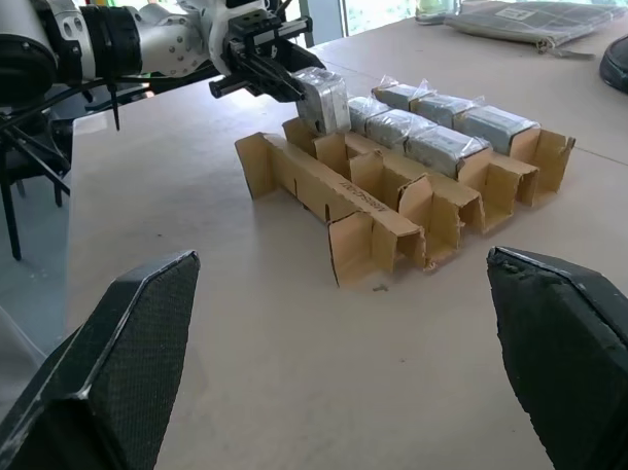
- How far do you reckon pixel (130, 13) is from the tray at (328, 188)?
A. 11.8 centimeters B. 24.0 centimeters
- B
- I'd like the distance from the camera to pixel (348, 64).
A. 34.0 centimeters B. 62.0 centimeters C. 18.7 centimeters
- B
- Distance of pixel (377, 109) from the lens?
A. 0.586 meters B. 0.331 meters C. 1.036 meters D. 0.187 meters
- B
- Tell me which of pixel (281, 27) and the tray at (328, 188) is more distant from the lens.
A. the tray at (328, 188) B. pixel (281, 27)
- B
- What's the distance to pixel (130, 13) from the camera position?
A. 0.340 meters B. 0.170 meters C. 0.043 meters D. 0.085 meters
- A
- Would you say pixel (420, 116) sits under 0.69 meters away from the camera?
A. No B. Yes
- B
